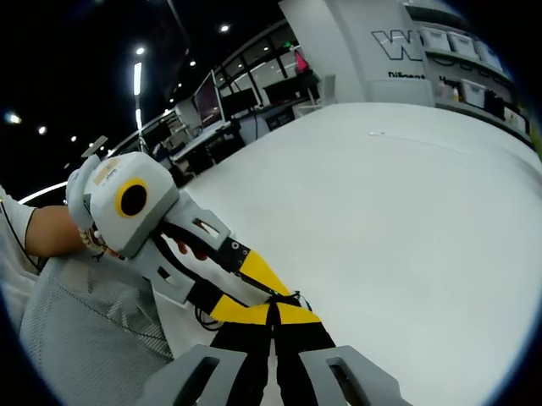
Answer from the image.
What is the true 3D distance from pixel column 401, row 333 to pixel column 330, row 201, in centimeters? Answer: 19.0
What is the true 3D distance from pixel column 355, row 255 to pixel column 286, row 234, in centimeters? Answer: 9.0
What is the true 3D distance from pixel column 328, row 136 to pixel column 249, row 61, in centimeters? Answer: 400.0
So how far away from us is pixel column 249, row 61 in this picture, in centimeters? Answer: 283.1
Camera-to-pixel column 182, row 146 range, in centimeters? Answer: 78.3
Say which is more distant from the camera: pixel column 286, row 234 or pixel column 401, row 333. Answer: pixel column 286, row 234
